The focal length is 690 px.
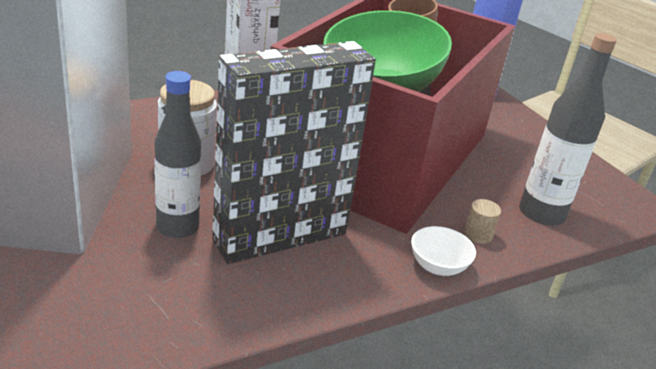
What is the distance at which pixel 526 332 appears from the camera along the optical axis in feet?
6.786

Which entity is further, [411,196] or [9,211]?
[411,196]

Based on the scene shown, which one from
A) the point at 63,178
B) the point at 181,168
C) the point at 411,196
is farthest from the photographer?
the point at 411,196

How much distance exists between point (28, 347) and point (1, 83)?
296 millimetres

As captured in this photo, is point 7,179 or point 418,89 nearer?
point 7,179

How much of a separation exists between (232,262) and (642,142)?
1697mm

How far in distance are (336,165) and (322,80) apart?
5.33 inches

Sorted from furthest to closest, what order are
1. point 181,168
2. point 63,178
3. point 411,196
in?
1. point 411,196
2. point 181,168
3. point 63,178

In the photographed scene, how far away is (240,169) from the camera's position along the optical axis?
2.780 ft

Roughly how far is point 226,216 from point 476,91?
0.466 metres

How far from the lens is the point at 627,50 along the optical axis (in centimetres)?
219.5

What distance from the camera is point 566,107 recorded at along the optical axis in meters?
1.002

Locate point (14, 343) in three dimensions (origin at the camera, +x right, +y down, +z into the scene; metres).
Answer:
(-0.350, 0.178, 0.773)

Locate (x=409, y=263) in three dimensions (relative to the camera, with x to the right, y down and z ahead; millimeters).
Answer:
(115, 112, 974)

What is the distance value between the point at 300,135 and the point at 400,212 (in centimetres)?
23.3

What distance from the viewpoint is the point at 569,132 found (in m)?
1.007

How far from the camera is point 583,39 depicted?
7.522 ft

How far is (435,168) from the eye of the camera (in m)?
1.046

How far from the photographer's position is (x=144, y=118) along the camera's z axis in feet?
3.999

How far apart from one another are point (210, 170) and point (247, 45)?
0.260m

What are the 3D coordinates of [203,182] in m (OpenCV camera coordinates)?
(-0.193, -0.003, 1.078)

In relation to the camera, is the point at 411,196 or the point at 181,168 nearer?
the point at 181,168

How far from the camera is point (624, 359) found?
6.650 feet
